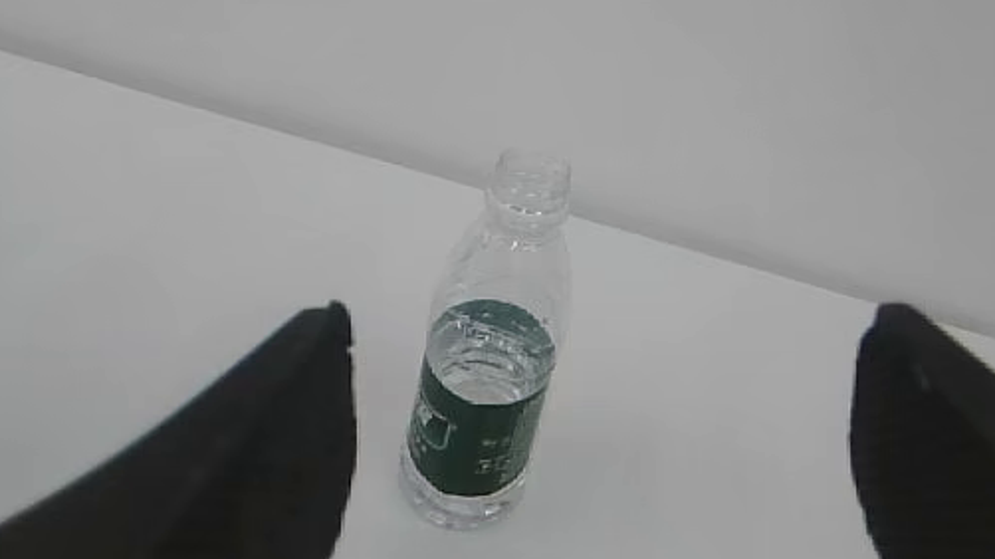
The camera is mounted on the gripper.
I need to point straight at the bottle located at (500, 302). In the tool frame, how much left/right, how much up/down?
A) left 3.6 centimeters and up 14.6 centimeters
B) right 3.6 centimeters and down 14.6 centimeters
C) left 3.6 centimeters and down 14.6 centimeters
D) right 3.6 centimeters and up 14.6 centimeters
C)

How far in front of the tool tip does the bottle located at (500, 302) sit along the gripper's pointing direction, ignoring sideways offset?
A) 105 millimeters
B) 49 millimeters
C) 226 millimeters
C)

